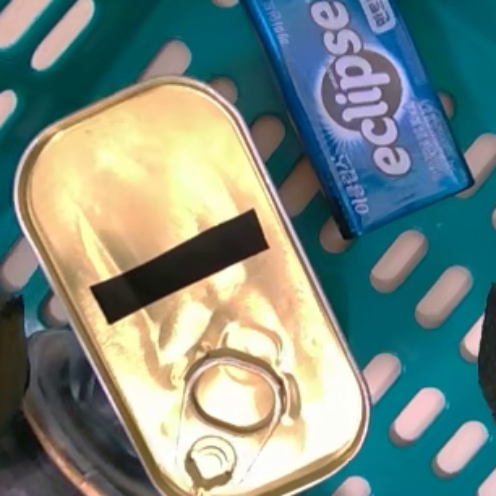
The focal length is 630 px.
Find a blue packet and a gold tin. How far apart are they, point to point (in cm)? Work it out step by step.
Blue packet: pixel (359, 94), depth ≈ 16.7 cm
Gold tin: pixel (229, 375), depth ≈ 14.8 cm
Gap in the image plane ≈ 7.7 cm
Depth gap = 16.7 − 14.8 = 1.9 cm
Total distance = √(gap in the image plane² + depth gap²) = √(7.7² + 1.9²) = 7.9 cm
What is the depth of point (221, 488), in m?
0.150
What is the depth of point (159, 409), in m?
0.148
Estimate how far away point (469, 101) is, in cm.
19.1
